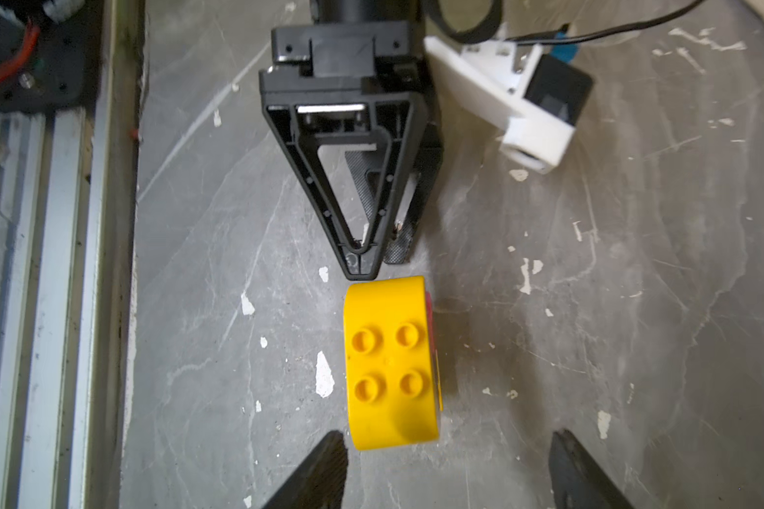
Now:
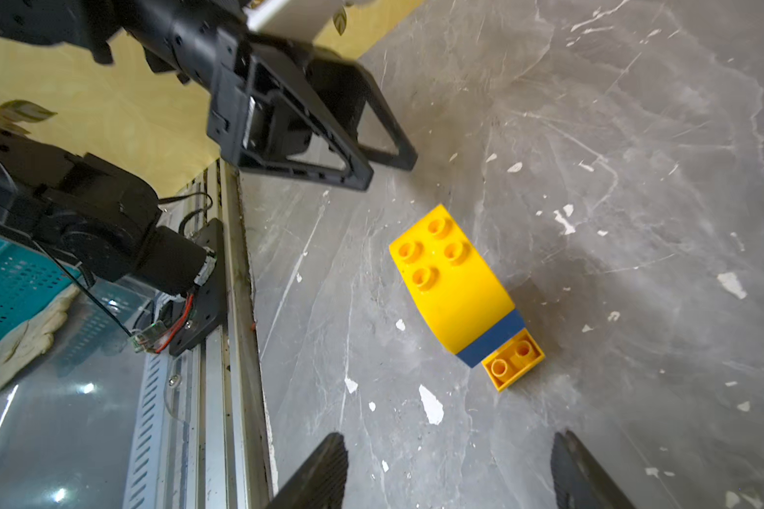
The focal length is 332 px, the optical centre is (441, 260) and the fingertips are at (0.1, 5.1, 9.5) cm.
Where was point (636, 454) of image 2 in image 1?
[466, 504]
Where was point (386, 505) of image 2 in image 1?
[248, 441]
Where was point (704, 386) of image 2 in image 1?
[536, 484]
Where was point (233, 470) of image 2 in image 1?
[78, 318]
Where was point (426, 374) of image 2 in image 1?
[330, 343]
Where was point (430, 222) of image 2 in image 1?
[403, 325]
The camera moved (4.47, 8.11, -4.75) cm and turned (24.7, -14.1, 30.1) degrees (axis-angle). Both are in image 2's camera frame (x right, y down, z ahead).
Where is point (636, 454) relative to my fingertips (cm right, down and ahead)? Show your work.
In image 1: (466, 504)
Lens distortion: small
Corrected for the turn = (466, 504) rotated by (-24.7, 14.1, -30.1) degrees = (881, 794)
Parallax in y = 794 - 454 = 340 px
Pixels from centre = 794 - 260 = 534 px
Depth = (focal length * move down - pixels from centre * move ahead) / parallax = (332 * 8.11 - 534 * (-4.75)) / 340 = (2692.52 - (-2536.5)) / 340 = 5229.02 / 340 = 15.4 cm
Right of the camera ≈ 9.1 cm
Down from the camera ≈ 8.4 cm
From the fingertips = (right, down, depth) - fingertips = (9.1, 8.4, 15.4) - (0.1, 5.1, 9.5) = (9.0, 3.3, 5.9) cm
Between the fingers? no
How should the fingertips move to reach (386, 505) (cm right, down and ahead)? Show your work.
In image 1: (248, 441)
Lens distortion: small
Corrected for the turn = (248, 441) rotated by (-24.7, 14.1, -30.1) degrees = (479, 765)
Parallax in y = 765 - 505 = 260 px
Pixels from centre = 765 - 260 = 505 px
Depth = (focal length * move down - pixels from centre * move ahead) / parallax = (332 * 8.11 - 505 * (-4.75)) / 260 = (2692.52 - (-2398.75)) / 260 = 5091.27 / 260 = 19.6 cm
Right of the camera ≈ -3.3 cm
Down from the camera ≈ 13.6 cm
From the fingertips = (right, down, depth) - fingertips = (-3.3, 13.6, 19.6) - (0.1, 5.1, 9.5) = (-3.4, 8.5, 10.1) cm
Between the fingers? no
